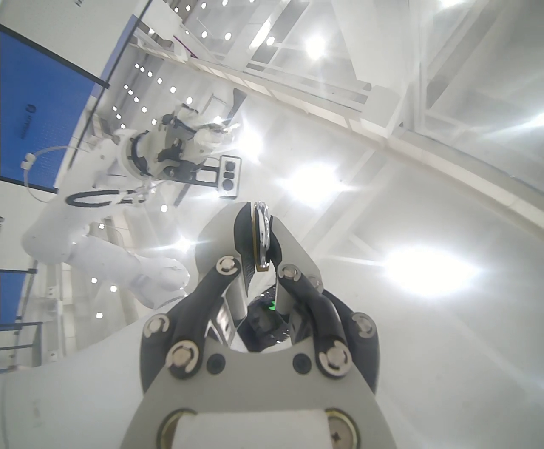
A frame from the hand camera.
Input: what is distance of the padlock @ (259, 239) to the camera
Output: 0.110m
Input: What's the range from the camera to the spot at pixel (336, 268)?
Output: 3.943m
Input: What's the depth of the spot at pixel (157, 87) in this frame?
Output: 5.650m
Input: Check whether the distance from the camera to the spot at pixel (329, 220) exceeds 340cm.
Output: yes
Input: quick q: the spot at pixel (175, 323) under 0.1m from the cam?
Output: yes
